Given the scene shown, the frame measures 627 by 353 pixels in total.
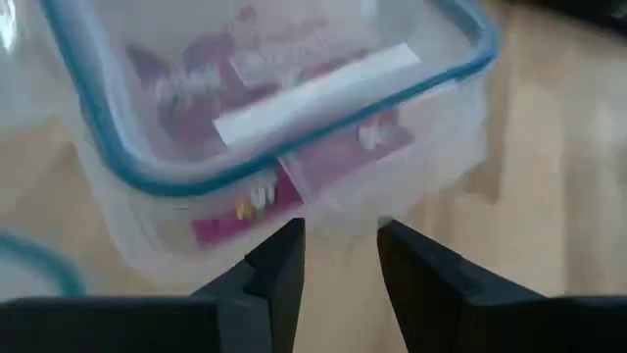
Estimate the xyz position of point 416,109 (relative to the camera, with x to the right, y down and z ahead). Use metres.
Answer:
(0.065, -0.045, 0.204)

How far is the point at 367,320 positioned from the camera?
156 mm

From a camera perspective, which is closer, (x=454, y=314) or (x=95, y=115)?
(x=454, y=314)

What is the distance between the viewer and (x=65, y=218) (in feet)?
0.499

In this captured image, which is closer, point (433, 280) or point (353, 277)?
point (433, 280)

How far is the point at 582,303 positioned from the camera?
0.035 metres

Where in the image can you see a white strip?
(313,93)

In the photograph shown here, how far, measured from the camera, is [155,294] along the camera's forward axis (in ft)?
0.481

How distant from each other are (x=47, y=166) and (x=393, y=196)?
0.184 meters

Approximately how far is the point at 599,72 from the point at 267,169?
276mm

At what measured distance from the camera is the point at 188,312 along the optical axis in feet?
0.113

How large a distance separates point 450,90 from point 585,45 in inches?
5.84

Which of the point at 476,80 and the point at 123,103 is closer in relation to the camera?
the point at 123,103

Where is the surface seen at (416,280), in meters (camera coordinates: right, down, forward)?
(0.024, 0.024, 0.076)

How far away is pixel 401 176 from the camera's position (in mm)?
188

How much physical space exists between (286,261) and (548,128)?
23.0 centimetres

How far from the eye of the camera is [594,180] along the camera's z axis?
20.7 centimetres

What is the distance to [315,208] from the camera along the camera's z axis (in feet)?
0.564
